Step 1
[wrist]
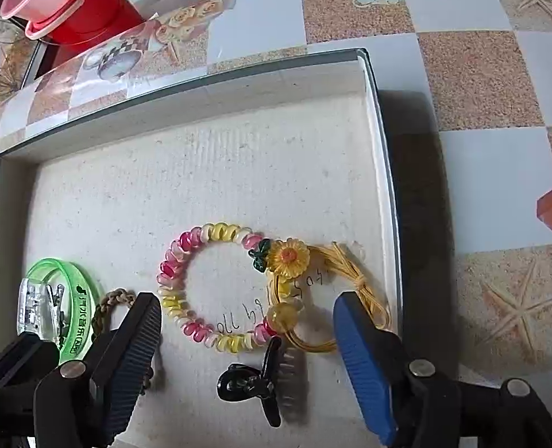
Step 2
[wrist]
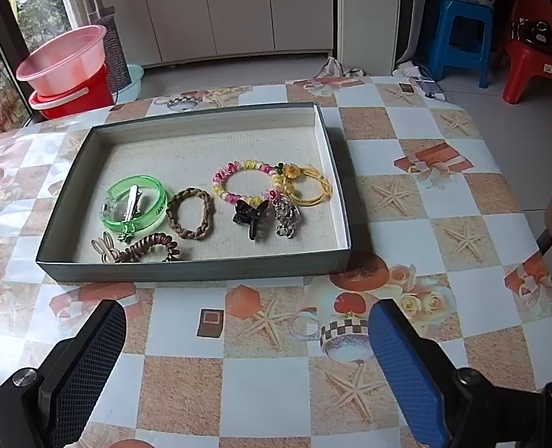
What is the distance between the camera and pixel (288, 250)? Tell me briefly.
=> 12.4 in.
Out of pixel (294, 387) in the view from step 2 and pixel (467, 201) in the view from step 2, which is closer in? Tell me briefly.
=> Should be pixel (294, 387) in the view from step 2.
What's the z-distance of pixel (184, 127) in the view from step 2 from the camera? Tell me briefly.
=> Roughly 16.4 in from the viewpoint.
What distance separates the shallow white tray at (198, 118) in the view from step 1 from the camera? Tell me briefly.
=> About 7.9 in from the camera.
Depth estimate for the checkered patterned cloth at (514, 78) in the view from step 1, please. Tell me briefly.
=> 6.0 in.
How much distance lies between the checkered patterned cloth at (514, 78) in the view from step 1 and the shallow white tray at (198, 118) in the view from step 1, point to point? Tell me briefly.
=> 7.5 in
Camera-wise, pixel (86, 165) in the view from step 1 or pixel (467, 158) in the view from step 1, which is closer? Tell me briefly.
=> Pixel (467, 158) in the view from step 1, it seems.
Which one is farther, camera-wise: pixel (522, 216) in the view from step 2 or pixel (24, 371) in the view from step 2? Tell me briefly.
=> Pixel (522, 216) in the view from step 2 is the more distant one.
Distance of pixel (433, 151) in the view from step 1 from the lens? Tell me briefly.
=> Its depth is about 6.4 in.
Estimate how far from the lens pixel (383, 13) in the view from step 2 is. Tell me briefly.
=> Its depth is about 50.7 in.
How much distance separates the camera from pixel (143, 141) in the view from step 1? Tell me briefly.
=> Pixel (143, 141) in the view from step 1 sits about 8.4 in away.
